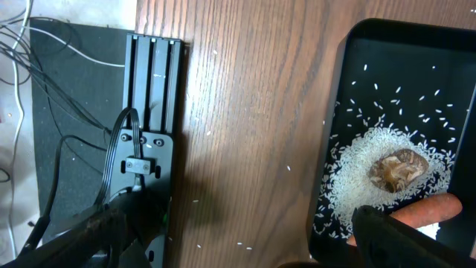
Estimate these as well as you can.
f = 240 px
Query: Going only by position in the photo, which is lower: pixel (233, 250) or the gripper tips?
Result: In the photo, pixel (233, 250) appears lower than the gripper tips.
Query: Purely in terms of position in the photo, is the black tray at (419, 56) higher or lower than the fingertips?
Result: In the photo, the black tray at (419, 56) appears higher than the fingertips.
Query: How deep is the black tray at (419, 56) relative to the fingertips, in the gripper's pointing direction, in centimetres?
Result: Close to 21.0 cm.
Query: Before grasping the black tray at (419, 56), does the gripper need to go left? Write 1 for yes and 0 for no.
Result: 0
